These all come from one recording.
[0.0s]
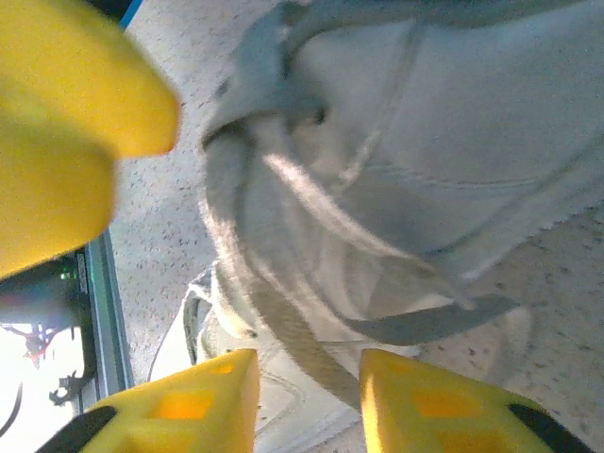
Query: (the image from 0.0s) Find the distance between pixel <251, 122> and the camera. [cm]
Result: approx. 6 cm
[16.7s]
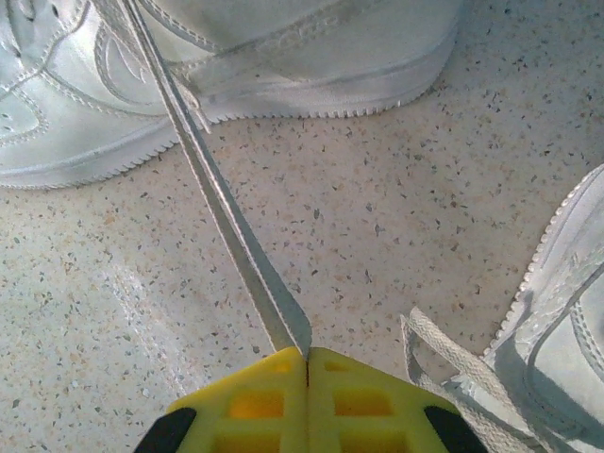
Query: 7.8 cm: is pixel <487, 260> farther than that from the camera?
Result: yes
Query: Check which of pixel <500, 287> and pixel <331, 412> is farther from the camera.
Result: pixel <500, 287>
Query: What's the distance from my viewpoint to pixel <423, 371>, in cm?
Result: approx. 17 cm
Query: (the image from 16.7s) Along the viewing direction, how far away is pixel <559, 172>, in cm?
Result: approx. 17 cm
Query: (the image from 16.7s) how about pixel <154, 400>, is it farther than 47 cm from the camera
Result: no
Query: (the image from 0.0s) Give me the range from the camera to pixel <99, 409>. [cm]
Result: approx. 6 cm
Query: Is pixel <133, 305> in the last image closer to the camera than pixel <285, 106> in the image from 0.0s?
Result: no
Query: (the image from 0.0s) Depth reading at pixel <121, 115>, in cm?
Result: approx. 8 cm
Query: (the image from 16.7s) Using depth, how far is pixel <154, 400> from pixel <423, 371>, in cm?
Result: approx. 13 cm
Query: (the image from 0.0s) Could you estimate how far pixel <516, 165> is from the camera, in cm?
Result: approx. 7 cm
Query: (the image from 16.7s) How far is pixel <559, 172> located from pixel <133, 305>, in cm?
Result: approx. 22 cm
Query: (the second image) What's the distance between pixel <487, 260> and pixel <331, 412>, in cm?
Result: approx. 14 cm
